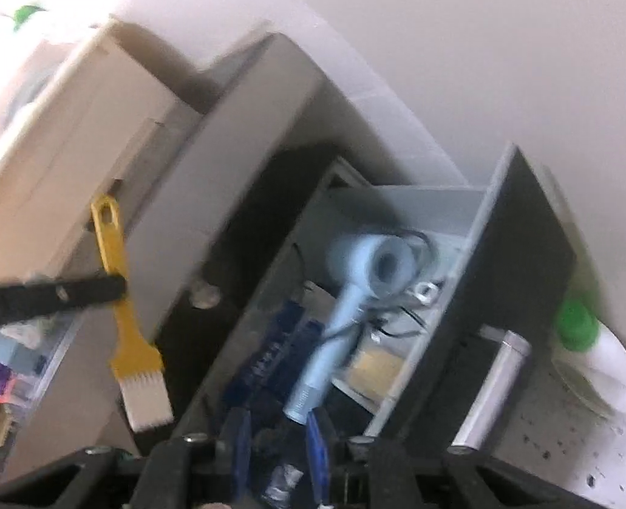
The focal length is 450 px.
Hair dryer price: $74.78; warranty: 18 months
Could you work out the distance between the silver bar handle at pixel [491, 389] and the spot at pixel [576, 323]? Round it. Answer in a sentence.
The distance of the silver bar handle at pixel [491, 389] from the spot at pixel [576, 323] is about 11 inches.

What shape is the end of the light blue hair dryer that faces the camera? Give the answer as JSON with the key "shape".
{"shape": "round"}

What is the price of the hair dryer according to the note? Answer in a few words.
$74.78

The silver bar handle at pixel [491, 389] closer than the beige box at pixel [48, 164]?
yep

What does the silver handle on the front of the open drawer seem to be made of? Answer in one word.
Metal

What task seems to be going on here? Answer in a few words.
Handling items at an open drawer

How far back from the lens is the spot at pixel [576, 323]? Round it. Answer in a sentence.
The picture puts the spot at pixel [576, 323] at a depth of 20 inches.

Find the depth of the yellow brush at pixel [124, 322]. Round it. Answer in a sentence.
Seen from the camera, the yellow brush at pixel [124, 322] lies at a depth of 10 inches.

